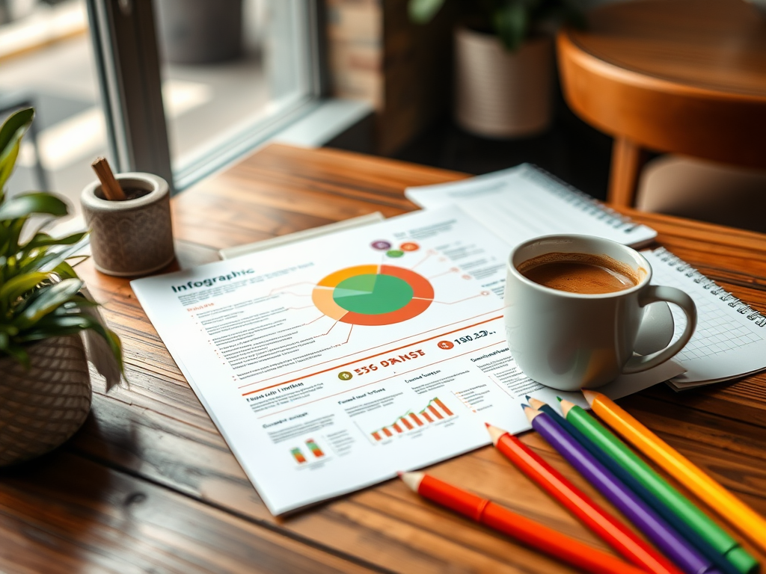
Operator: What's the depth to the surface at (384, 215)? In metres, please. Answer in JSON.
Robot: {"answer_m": 0.808}
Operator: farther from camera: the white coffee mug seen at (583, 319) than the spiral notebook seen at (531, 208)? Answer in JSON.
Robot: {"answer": false}
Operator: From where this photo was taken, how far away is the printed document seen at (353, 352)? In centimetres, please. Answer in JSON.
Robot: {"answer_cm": 64.2}
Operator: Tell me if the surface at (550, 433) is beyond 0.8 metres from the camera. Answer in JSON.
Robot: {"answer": false}
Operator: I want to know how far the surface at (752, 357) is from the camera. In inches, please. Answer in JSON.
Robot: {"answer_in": 25.2}
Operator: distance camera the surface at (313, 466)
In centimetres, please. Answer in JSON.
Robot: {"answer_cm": 56.6}
